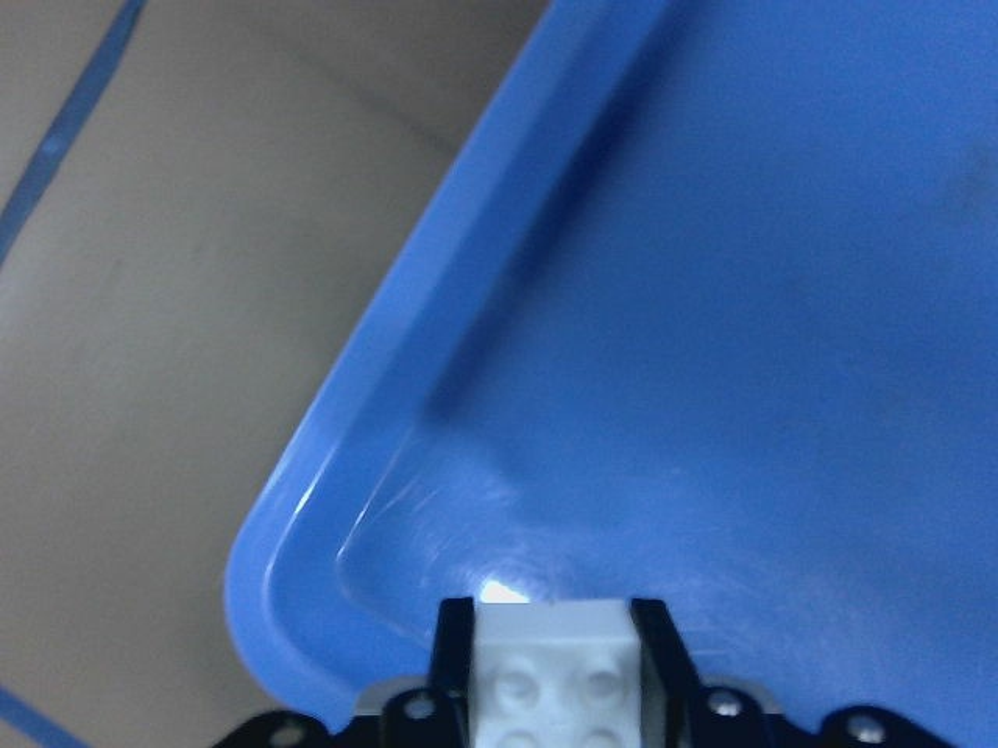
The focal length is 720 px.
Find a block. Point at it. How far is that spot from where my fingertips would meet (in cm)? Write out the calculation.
Where the fingertips would meet: at (559, 635), depth ~ 16.0 cm
Block: at (555, 666), depth ~ 13.1 cm
Forward = object depth - fingertip depth = 13.1 - 16.0 = -2.9 cm
Right of the fingertips ~ -0.3 cm
Down from the fingertips ~ -0.5 cm
Distance = sqrt(forward**2 + right**2 + down**2) = sqrt((-2.9)**2 + (-0.3)**2 + (-0.5)**2) = 3.0 cm
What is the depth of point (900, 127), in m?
0.217
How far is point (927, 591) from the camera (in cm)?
22.2
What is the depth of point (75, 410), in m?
0.249
